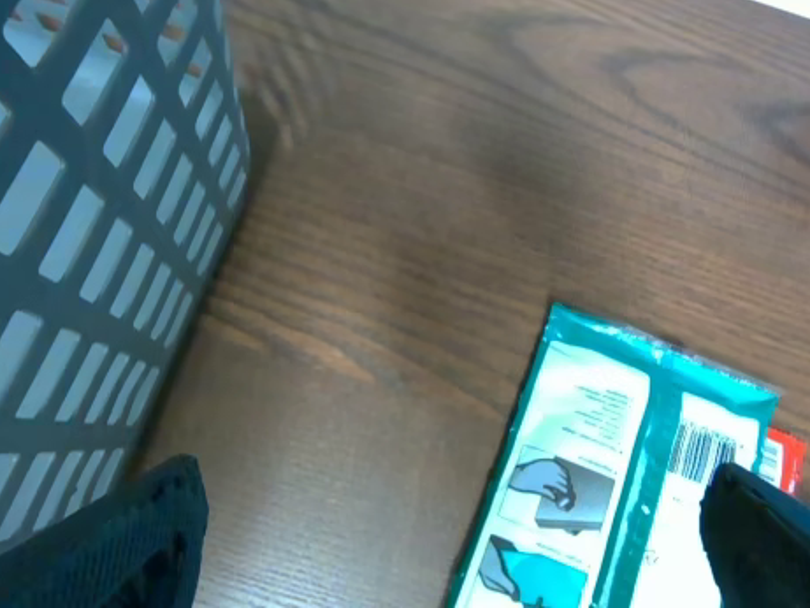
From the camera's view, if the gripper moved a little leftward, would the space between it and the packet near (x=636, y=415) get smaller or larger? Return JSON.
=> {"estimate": "larger"}
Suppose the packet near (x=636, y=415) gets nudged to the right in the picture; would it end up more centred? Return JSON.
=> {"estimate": "no"}
